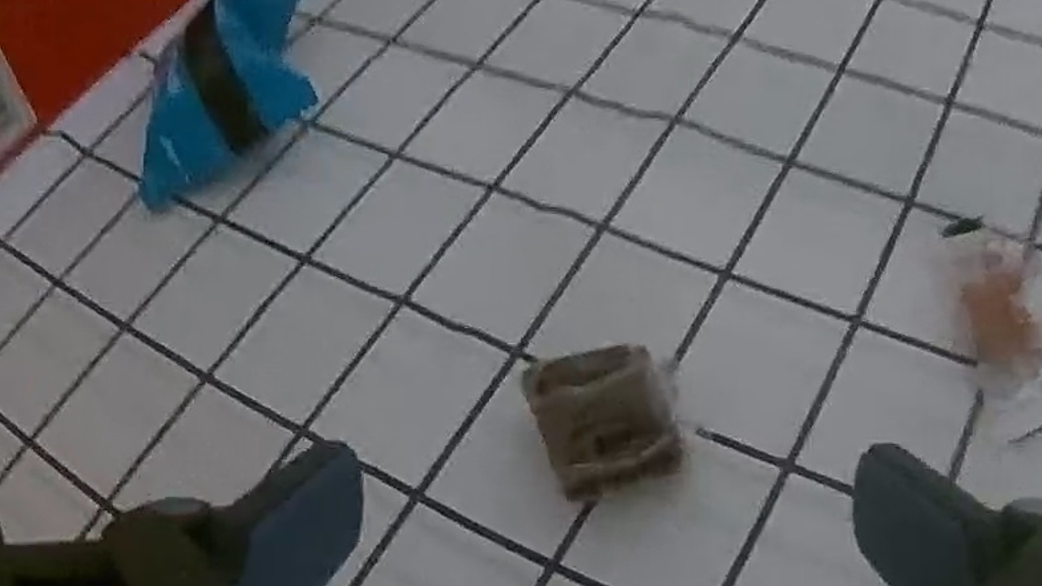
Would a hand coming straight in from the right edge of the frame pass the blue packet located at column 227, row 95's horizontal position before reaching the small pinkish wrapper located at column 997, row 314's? no
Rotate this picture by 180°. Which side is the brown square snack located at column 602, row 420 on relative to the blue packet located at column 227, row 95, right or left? left
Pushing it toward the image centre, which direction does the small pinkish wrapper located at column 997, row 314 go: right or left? left
